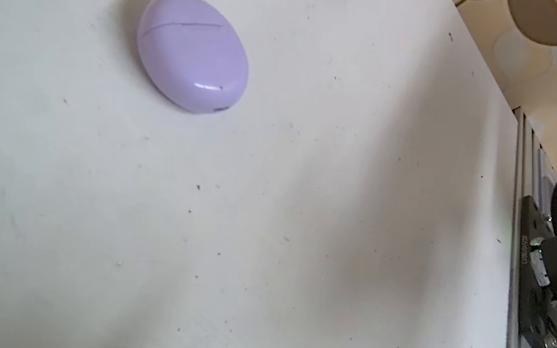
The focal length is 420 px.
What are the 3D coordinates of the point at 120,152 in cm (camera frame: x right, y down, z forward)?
(-5.8, -0.7, 16.9)

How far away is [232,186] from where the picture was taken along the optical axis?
19.8 centimetres

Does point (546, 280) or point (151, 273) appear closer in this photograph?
point (151, 273)

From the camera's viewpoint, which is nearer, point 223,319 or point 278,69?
point 223,319

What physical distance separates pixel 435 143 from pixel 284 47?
176 mm

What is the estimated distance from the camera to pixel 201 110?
0.19 meters

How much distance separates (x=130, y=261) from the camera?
0.511ft

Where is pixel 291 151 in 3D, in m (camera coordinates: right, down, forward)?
(0.008, -0.011, 0.234)

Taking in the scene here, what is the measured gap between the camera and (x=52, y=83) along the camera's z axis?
163mm

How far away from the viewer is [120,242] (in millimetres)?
156

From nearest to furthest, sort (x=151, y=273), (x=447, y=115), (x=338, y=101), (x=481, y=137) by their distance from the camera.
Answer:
(x=151, y=273) < (x=338, y=101) < (x=447, y=115) < (x=481, y=137)

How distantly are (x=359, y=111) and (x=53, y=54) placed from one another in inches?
7.35

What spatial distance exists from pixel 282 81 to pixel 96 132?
0.11 metres

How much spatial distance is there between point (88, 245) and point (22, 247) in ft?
0.06

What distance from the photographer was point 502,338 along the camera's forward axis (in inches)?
12.82

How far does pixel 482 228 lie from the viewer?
1.212 ft

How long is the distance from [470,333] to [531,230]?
0.21 metres

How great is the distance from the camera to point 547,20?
0.57m

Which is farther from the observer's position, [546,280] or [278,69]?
[546,280]

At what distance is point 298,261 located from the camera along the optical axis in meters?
0.21

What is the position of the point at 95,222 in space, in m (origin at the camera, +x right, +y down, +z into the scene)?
(-0.061, 0.016, 0.154)

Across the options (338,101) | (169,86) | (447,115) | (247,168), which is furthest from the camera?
(447,115)

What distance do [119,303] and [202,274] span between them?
0.03 metres
